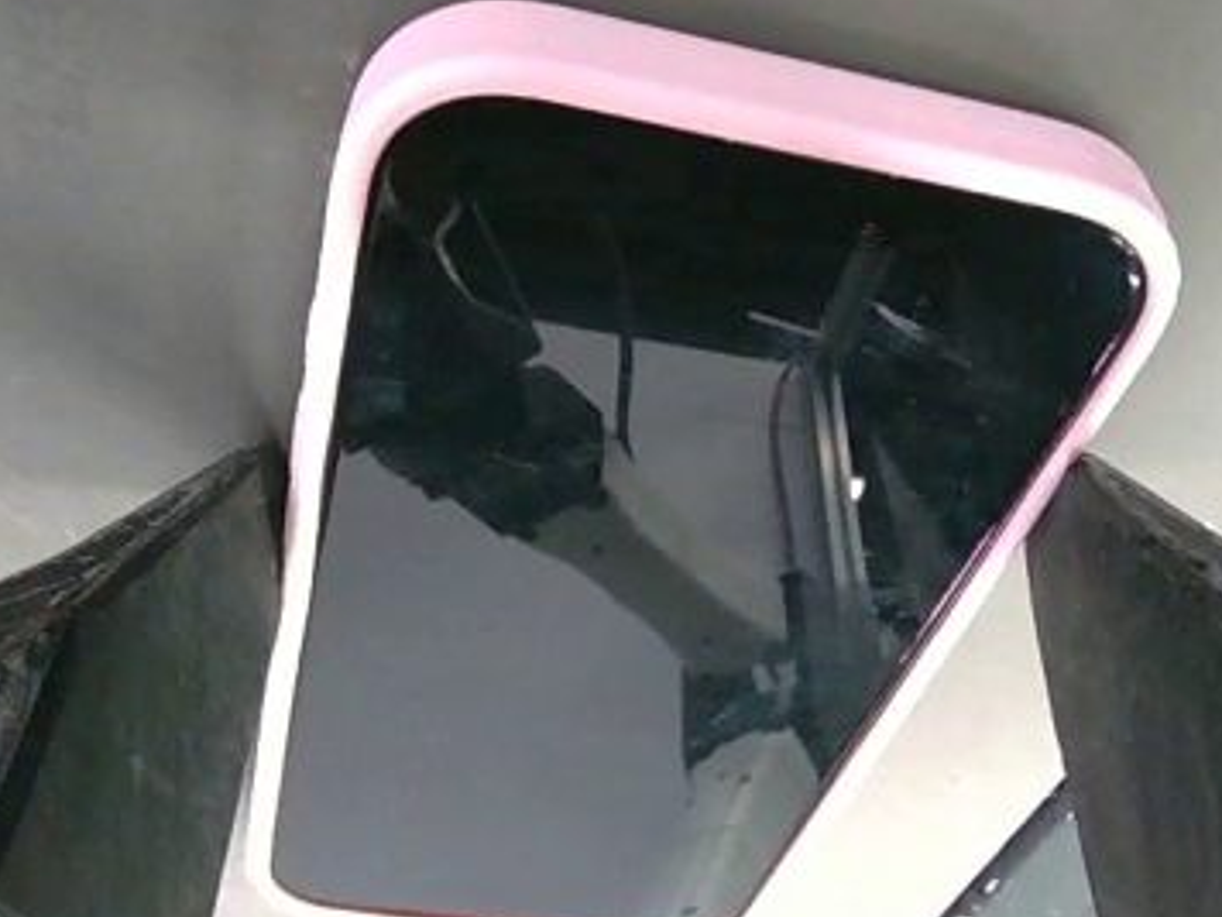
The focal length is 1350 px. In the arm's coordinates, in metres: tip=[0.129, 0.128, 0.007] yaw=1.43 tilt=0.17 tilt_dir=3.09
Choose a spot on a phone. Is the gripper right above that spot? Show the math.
Phone: pixel (708, 345)
Where the gripper would land: (663, 468)
Error right in the image ≈ 0.004 m
Error up in the image ≈ 0.028 m
Image right, in the arm's axes = (cos(yaw), sin(yaw)) = (cos(1.43), sin(1.43)) = (0.140, 0.990)
Image up, in the arm's axes = (-sin(yaw), cos(yaw)) = (-0.990, 0.140)
Move = error right * image right + error up * image up = 0.004 * (0.140, 0.990) + 0.028 * (-0.990, 0.140) = (-0.027, 0.008) m
New position = tip + move = (0.129, 0.128) + (-0.027, 0.008) = (0.102, 0.136) m
Length of the move = sqrt((-0.027)^2 + 0.008^2) = 0.028 m
Lined up (within 0.02 m)? 0.028 >= 0.02, so no
